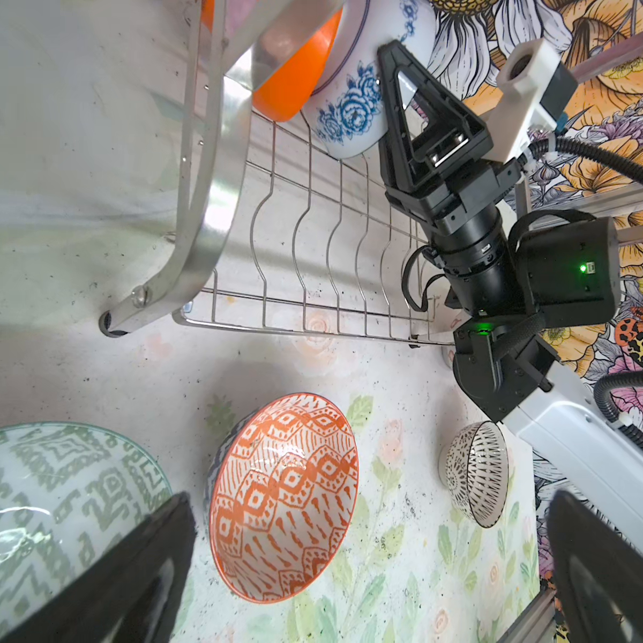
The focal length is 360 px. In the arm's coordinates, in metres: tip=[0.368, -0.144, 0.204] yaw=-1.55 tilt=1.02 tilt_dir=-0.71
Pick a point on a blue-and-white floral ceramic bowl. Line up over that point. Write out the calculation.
Blue-and-white floral ceramic bowl: at (344, 117)
Spot straight below the gripper: (133, 450)
Offset right in the picture ≈ 0.068 m
Offset up in the picture ≈ 0.201 m
Picture right, in the arm's axes = (cos(yaw), sin(yaw)) = (cos(-1.55), sin(-1.55)) = (0.021, -1.000)
Picture up, in the arm's axes = (-sin(yaw), cos(yaw)) = (1.000, 0.021)
Move = offset right * picture right + offset up * picture up = 0.068 * (0.021, -1.000) + 0.201 * (1.000, 0.021) = (0.202, -0.064) m
New position = tip + move = (0.368, -0.144) + (0.202, -0.064) = (0.570, -0.208) m
Distance to move = sqrt(0.202^2 + (-0.064)^2) = 0.212 m
Lined up to begin with (within 0.02 m)? 0.212 >= 0.02, so no
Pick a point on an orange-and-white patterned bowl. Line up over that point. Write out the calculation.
Orange-and-white patterned bowl: at (284, 470)
Spot straight below the gripper: (133, 450)
Offset right in the picture ≈ 0.105 m
Offset up in the picture ≈ -0.023 m
Picture right, in the arm's axes = (cos(yaw), sin(yaw)) = (cos(-1.55), sin(-1.55)) = (0.021, -1.000)
Picture up, in the arm's axes = (-sin(yaw), cos(yaw)) = (1.000, 0.021)
Move = offset right * picture right + offset up * picture up = 0.105 * (0.021, -1.000) + (-0.023) * (1.000, 0.021) = (-0.021, -0.105) m
New position = tip + move = (0.368, -0.144) + (-0.021, -0.105) = (0.347, -0.249) m
Distance to move = sqrt((-0.021)^2 + (-0.105)^2) = 0.107 m
Lined up to begin with (within 0.02 m)? 0.107 >= 0.02, so no
